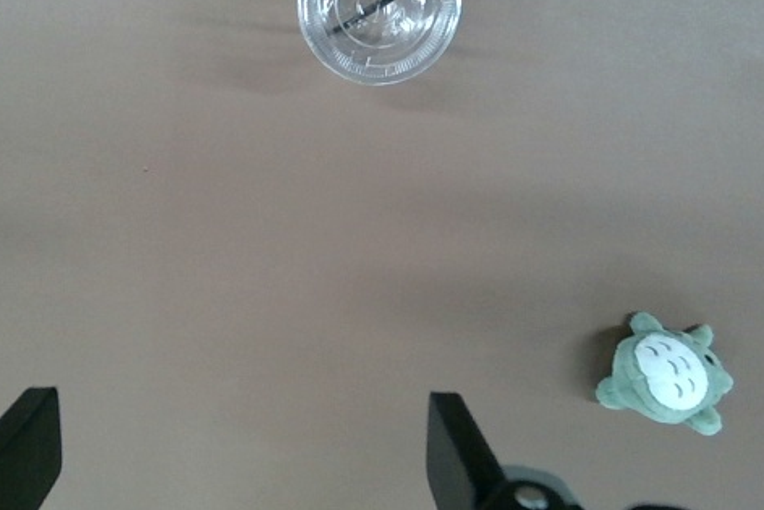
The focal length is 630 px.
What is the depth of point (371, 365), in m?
0.581
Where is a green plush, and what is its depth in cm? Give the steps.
Location: (667, 378)
Endpoints: (616, 355), (730, 387)
Size in pixels = √((730 − 616)² + (387 − 355)²) = 118 px
Real size ≈ 10.0 cm
Distance from the camera = focal length × real size / size in pixels = 630 × 10.0 / 118 = 53.4 cm
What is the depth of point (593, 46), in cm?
51.3
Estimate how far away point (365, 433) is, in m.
0.598
